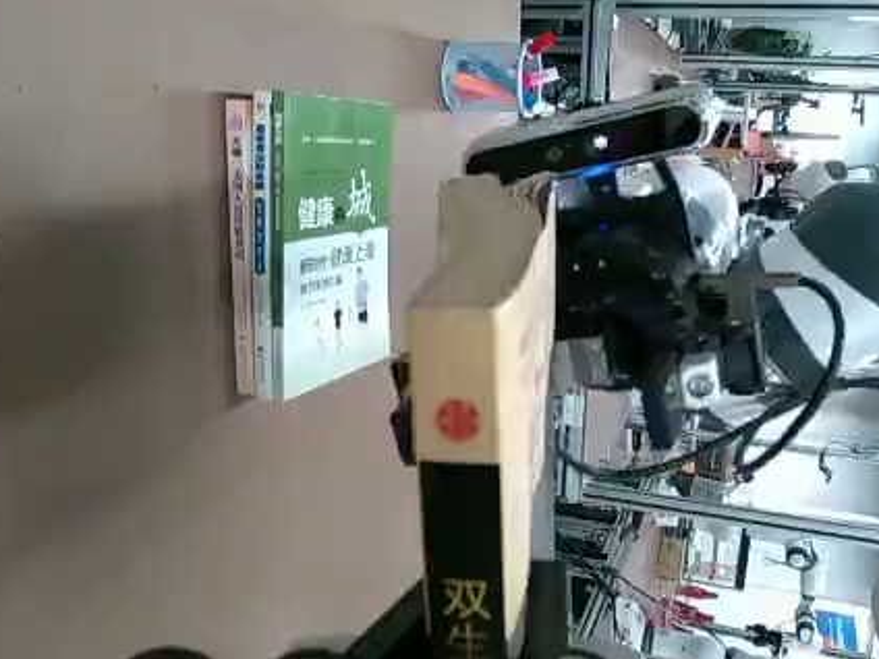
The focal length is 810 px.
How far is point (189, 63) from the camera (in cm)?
54.9
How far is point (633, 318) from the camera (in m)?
0.362
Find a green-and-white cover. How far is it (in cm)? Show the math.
Location: (332, 141)
Opposite edges: (332, 98), (332, 380)
Size in pixels = 380 - 98 = 282 px
Physical size: about 23.5 cm
Distance = focal length * physical size / size in pixels = 810 * 23.5 / 282 = 67.5 cm
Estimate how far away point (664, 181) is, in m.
0.369
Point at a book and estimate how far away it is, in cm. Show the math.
Location: (235, 106)
Opposite edges: (237, 98), (242, 392)
Size in pixels = sqrt((242 - 237)^2 + (392 - 98)^2) = 294 px
Physical size: about 22.5 cm
Distance = focal length * physical size / size in pixels = 810 * 22.5 / 294 = 62.0 cm
